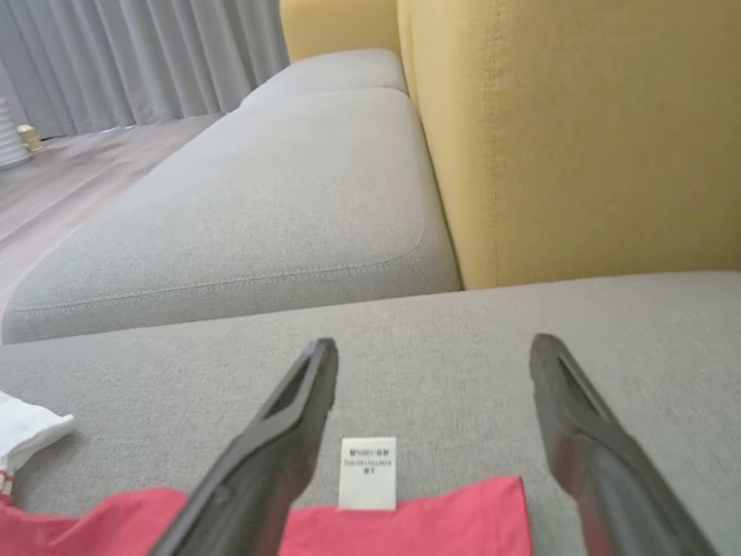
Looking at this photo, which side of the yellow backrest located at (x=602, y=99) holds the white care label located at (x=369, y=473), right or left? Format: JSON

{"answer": "left"}

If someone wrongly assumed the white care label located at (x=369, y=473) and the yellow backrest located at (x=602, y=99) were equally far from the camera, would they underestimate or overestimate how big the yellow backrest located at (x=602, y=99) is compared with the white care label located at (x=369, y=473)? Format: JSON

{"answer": "underestimate"}

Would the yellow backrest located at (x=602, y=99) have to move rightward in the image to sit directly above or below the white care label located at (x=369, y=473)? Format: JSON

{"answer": "no"}

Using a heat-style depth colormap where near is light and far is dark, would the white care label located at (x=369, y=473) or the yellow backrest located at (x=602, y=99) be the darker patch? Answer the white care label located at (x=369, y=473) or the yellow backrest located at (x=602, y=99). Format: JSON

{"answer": "the yellow backrest"}

